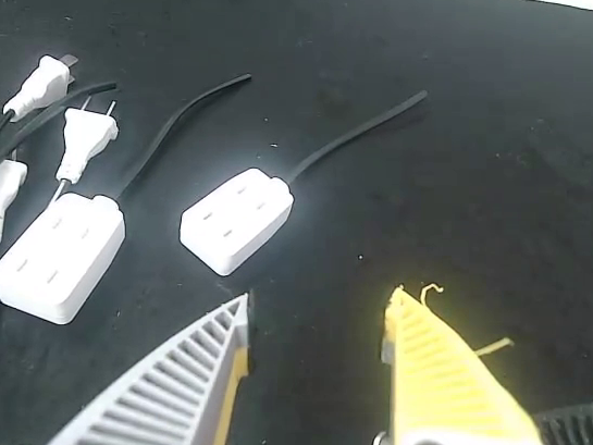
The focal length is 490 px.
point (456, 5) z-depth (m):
0.409
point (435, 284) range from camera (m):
0.243
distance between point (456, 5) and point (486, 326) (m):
0.291
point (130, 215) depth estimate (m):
0.231
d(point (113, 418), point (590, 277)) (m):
0.263
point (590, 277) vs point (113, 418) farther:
point (590, 277)
